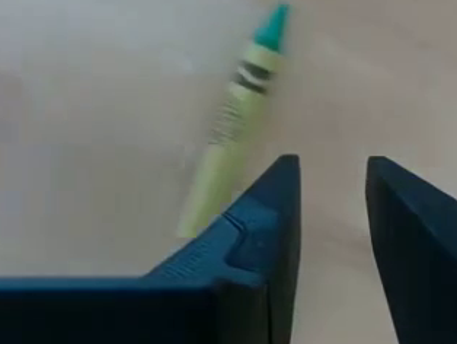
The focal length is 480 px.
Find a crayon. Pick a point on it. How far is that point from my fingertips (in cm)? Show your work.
Where the fingertips would meet: at (342, 182), depth ≈ 10.9 cm
Crayon: at (235, 118), depth ≈ 12.8 cm
Forward = object depth − fingertip depth = 12.8 − 10.9 = 1.9 cm
Right of the fingertips ≈ -2.7 cm
Down from the fingertips ≈ -1.4 cm
Straight-line distance = √(forward² + right² + down²) = √(1.9² + (-2.7)² + (-1.4)²) = 3.6 cm
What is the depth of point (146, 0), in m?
0.132
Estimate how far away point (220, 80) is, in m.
0.135
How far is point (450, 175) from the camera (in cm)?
14.8
